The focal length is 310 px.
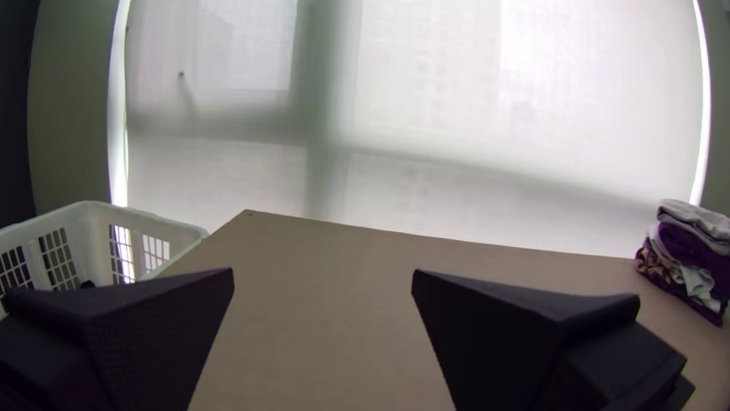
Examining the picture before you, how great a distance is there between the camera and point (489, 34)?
0.525 metres

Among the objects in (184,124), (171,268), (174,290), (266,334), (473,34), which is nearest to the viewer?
(174,290)

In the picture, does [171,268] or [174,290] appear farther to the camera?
[171,268]

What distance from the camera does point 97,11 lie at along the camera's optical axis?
0.458 metres

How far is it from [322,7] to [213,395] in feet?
2.098

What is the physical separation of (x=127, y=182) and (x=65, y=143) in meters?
0.309

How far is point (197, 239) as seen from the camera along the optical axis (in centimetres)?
46.9

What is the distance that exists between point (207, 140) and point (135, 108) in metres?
0.236

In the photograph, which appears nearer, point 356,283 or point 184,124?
point 356,283

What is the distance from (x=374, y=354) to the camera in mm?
263

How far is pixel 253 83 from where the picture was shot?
1.831 ft

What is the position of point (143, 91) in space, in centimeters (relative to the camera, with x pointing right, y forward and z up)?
(-52.0, 55.0, 27.6)

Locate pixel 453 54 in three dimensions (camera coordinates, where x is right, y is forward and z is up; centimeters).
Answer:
(18.5, 54.2, 29.8)

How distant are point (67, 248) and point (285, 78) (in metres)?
0.618

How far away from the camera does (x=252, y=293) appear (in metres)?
0.325

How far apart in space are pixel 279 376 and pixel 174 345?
19.2 cm

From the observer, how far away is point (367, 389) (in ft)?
0.725

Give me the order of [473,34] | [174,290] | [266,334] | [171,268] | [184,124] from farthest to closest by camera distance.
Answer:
[184,124], [473,34], [171,268], [266,334], [174,290]

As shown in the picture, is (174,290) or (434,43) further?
(434,43)

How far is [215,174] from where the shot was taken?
61.3 centimetres

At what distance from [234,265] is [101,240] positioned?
0.430 metres

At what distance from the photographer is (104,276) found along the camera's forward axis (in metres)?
0.502

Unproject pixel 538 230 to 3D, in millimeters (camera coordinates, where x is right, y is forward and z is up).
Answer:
(417, 646, -61)
